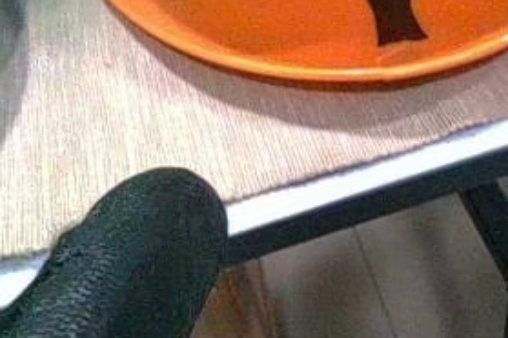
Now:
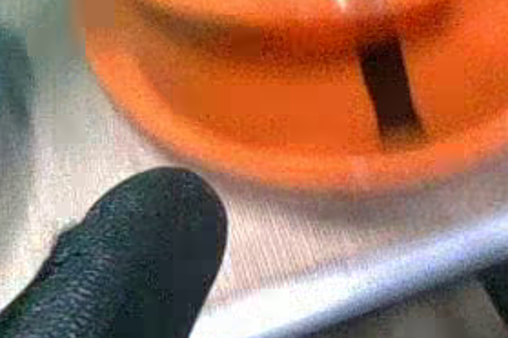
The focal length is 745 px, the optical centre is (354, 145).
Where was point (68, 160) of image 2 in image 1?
[62, 60]
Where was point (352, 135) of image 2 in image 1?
[349, 42]
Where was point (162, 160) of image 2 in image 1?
[155, 62]
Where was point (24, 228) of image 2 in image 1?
[17, 124]
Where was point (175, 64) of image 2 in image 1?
out of view
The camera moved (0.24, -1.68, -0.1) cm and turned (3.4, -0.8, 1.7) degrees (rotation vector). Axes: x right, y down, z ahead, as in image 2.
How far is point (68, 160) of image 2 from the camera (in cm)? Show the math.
In image 1: (62, 60)
Lens distortion: small
Corrected for the turn = (62, 60) rotated by (-3.4, 0.8, -1.7) degrees = (74, 113)
Disparity in y = 113 − 160 = -47 px
Pixels from centre = 113 − 145 = -32 px
Depth = (focal length × move down − pixels from centre × move ahead) ÷ disparity = (745 × (-1.68) − (-32) × (-0.1)) ÷ (-47) = (-1251.6 − 3.2) ÷ (-47) = -1254.8 ÷ (-47) = 26.7 cm
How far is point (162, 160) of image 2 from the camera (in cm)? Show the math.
In image 1: (155, 62)
Lens distortion: small
Corrected for the turn = (155, 62) rotated by (-3.4, 0.8, -1.7) degrees = (165, 112)
Disparity in y = 112 − 160 = -48 px
Pixels from centre = 112 − 145 = -33 px
Depth = (focal length × move down − pixels from centre × move ahead) ÷ disparity = (745 × (-1.68) − (-33) × (-0.1)) ÷ (-48) = (-1251.6 − 3.3) ÷ (-48) = -1254.9 ÷ (-48) = 26.1 cm
